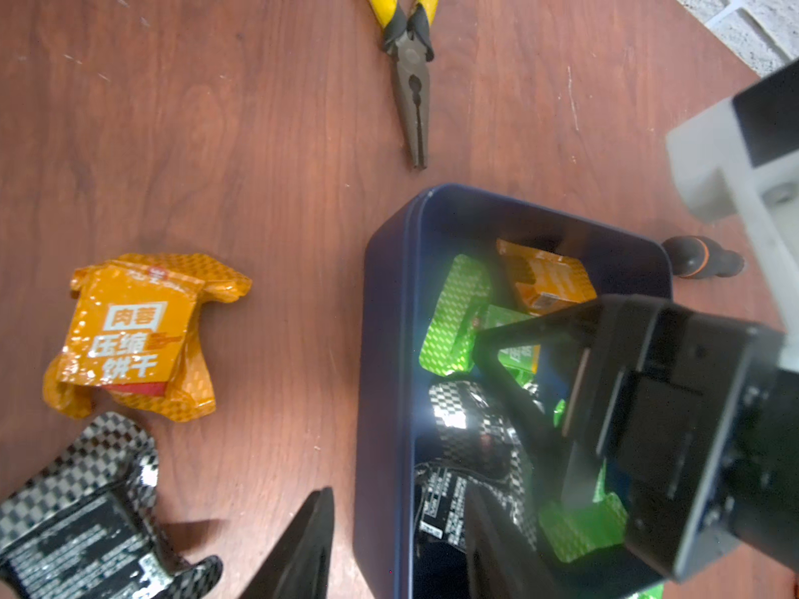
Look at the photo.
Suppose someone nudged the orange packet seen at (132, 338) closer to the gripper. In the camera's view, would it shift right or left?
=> Right.
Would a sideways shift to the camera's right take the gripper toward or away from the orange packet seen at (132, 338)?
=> Away from.
